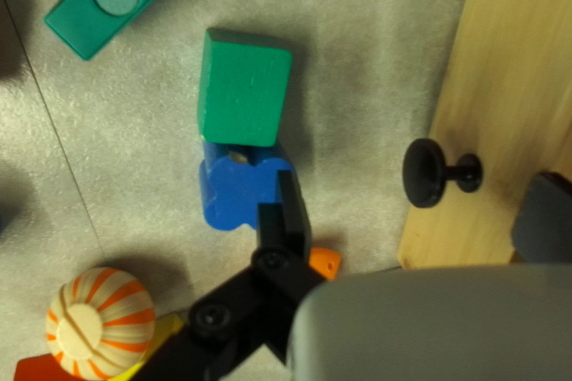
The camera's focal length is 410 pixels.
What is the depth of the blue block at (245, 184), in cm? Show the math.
Real span ≈ 3.3 cm
Edges: (245, 223), (247, 146)
Apparent span = √((247 − 245)² + (223 − 146)²) = 77 px
Depth = focal length × real span ÷ apparent span = 410 × 3.3 ÷ 77 = 17.6 cm
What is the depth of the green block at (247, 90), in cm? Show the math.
Real span ≈ 3.3 cm
Edges: (200, 84), (284, 96)
Apparent span = √((284 − 200)² + (96 − 84)²) = 85 px
Depth = focal length × real span ÷ apparent span = 410 × 3.3 ÷ 85 = 15.9 cm
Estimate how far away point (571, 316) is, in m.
0.071
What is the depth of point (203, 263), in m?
0.236
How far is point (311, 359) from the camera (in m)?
0.068
